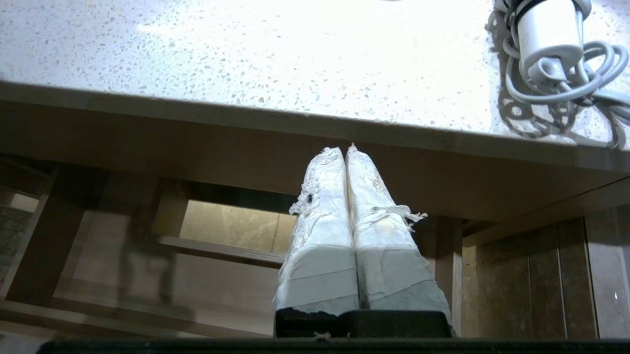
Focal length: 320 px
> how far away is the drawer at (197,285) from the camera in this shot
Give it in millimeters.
767 millimeters.
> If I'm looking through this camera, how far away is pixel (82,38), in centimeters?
34.1 centimeters.
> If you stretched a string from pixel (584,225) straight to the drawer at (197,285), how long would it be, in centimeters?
78.3 centimeters.
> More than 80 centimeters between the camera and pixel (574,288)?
No.
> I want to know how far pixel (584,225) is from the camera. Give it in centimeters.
48.5 centimeters.
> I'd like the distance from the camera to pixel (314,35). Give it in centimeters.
33.2 centimeters.
